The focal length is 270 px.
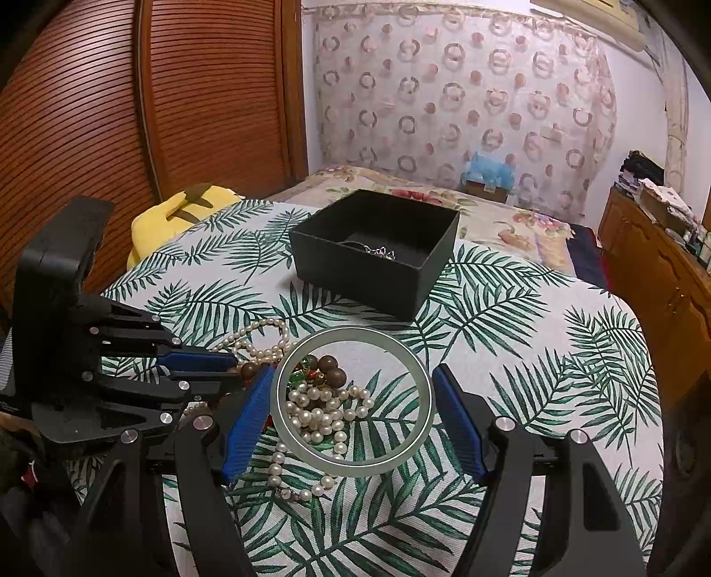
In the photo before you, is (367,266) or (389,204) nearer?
(367,266)

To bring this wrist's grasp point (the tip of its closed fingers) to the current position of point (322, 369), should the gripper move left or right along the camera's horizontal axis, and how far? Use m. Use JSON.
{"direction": "left", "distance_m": 0.021}

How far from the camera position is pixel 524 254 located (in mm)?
826

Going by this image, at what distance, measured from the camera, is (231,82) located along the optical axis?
0.76m

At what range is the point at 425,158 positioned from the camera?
71.71 inches

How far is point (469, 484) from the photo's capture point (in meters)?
0.13

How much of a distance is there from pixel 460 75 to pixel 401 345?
2084 mm

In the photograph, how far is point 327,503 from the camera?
4.90 inches

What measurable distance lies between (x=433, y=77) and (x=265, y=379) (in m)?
2.13

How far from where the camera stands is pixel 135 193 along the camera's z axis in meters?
0.64

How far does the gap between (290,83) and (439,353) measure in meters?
1.45

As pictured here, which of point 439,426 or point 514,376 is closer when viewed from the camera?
point 439,426

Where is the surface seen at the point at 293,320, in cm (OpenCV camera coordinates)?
(-5.3, 1.8, 23.6)

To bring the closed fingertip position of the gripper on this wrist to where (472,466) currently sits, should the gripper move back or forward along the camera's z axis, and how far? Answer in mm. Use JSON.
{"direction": "back", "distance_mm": 65}

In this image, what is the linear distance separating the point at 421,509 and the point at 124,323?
223 mm

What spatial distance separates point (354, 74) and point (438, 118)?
0.73 meters

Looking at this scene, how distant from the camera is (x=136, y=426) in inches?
3.55

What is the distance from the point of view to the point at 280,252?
12.56 inches

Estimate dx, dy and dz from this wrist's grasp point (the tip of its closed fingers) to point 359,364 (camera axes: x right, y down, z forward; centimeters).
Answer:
(0.3, 1.2, 7.0)

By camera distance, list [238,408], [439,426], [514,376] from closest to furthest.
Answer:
[238,408], [439,426], [514,376]

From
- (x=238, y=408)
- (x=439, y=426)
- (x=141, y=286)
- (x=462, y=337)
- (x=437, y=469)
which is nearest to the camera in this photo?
(x=238, y=408)

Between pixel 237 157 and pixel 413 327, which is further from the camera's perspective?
pixel 237 157

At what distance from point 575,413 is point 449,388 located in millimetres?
156

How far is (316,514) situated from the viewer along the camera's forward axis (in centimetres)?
11.9

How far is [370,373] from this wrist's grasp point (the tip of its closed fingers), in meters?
0.07

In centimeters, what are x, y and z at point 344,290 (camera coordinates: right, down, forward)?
(-0.9, -0.8, 25.0)

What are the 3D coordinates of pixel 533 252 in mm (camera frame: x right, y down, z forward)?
(665, -174, 845)
